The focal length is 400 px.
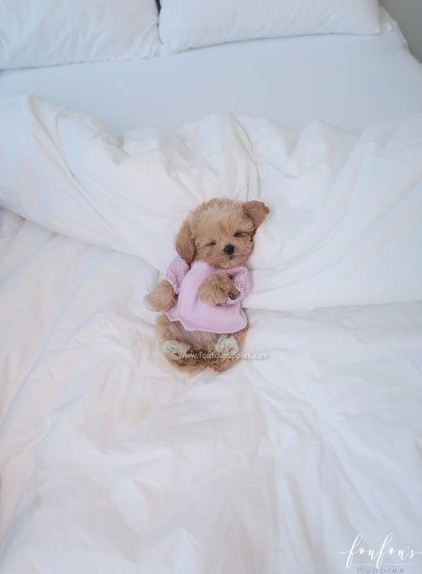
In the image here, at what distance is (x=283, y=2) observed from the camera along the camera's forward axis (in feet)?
5.08

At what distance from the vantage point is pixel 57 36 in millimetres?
1498

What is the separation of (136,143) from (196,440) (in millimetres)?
713

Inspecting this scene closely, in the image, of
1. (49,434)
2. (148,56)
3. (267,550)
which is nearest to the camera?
(267,550)

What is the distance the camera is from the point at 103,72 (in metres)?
1.53

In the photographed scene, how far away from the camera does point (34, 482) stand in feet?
2.21

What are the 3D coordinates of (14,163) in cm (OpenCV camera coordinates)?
(-49, -31, 99)

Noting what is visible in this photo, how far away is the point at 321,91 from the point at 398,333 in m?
0.97

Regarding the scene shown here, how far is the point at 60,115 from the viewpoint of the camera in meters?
1.01

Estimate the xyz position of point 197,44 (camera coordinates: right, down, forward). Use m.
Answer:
(-0.06, -0.99, 1.61)

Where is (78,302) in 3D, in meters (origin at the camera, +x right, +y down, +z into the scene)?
(-0.30, 0.04, 0.91)

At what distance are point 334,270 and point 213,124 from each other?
20.0 inches

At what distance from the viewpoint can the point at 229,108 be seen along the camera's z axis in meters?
1.31

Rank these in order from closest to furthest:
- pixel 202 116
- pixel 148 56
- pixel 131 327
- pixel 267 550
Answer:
pixel 267 550 → pixel 131 327 → pixel 202 116 → pixel 148 56

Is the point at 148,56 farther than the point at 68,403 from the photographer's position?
Yes

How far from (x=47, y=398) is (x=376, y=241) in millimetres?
731

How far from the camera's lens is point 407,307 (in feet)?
2.77

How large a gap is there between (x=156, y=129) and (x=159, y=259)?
36 cm

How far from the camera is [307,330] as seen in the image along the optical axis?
2.69 feet

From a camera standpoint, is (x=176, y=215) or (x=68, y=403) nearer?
(x=68, y=403)

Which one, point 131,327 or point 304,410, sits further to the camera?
point 131,327

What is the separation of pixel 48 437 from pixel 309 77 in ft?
4.66

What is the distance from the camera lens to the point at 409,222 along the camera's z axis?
80cm
